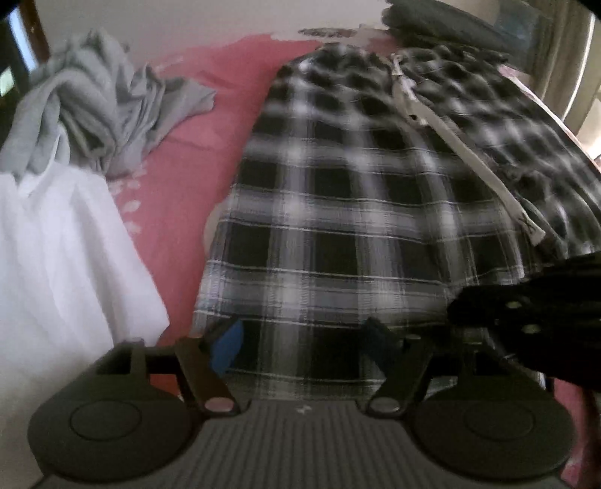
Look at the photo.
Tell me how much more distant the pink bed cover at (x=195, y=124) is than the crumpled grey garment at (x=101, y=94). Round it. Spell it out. Nine centimetres.
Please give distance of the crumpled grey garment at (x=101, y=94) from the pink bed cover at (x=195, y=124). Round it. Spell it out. Twelve centimetres.
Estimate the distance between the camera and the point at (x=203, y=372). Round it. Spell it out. Eight centimetres.
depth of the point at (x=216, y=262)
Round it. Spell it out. Nineteen centimetres.
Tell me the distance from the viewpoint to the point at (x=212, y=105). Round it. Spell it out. Twenty-nine centimetres.
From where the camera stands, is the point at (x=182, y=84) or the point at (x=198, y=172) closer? The point at (x=198, y=172).
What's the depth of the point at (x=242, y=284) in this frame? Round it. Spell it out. Eighteen centimetres.
